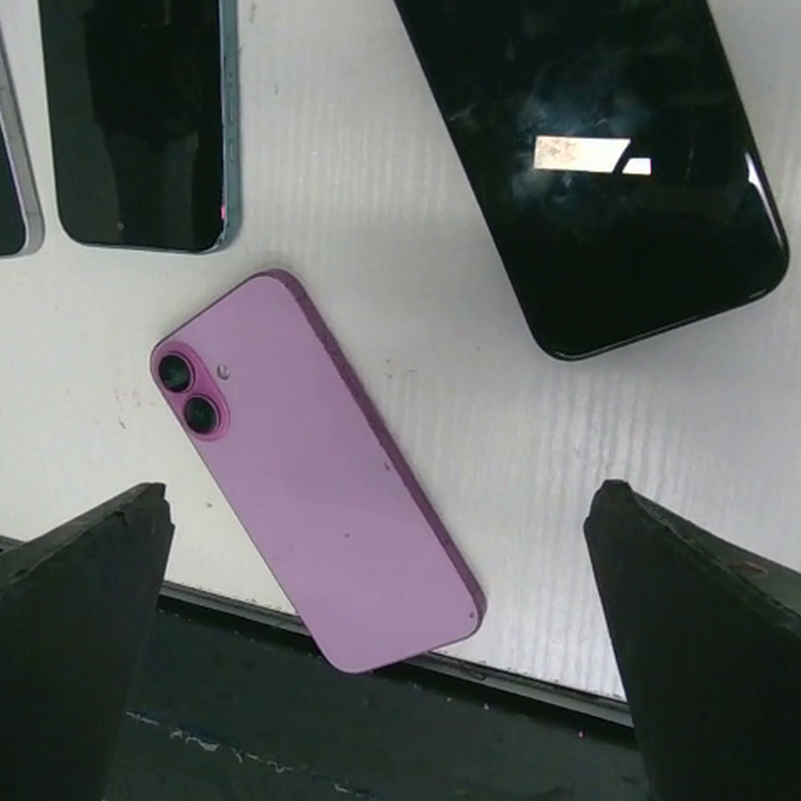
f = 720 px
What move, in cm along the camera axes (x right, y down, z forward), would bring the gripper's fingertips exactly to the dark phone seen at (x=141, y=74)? (-8.0, -12.6, 8.4)
